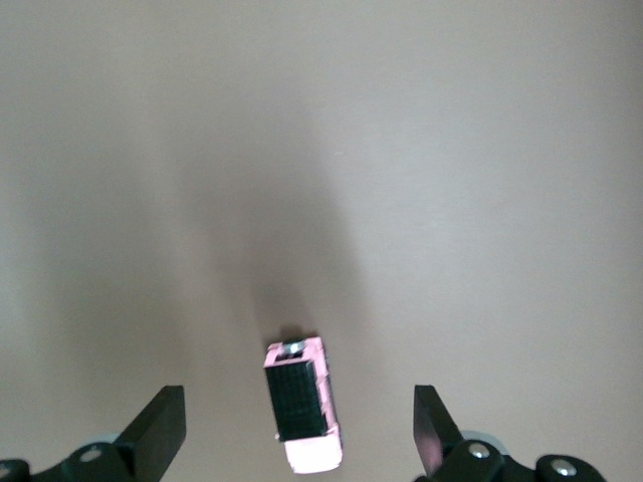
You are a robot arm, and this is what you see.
In this picture, how far from the camera is point (200, 232) in inches?
14.3in
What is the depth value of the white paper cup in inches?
Not in this picture
Can the camera see the jeep right now? Reply YES or NO.
YES
Work out how far point (540, 309) is from the camera's viewpoint. (in inches)
13.6in
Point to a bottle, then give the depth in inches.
No bottle visible
